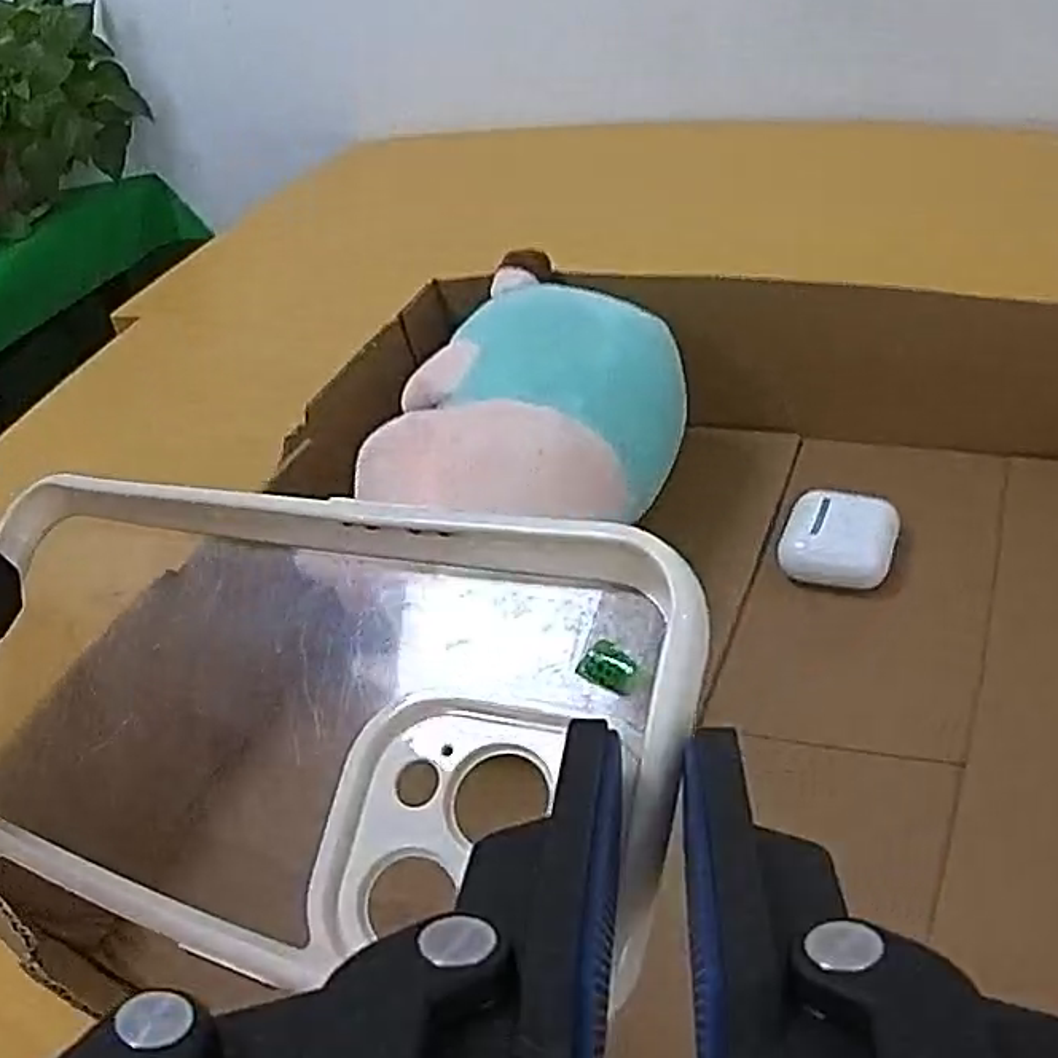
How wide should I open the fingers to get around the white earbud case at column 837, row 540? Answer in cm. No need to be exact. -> 5 cm
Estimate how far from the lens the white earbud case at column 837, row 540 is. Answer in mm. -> About 370 mm from the camera.
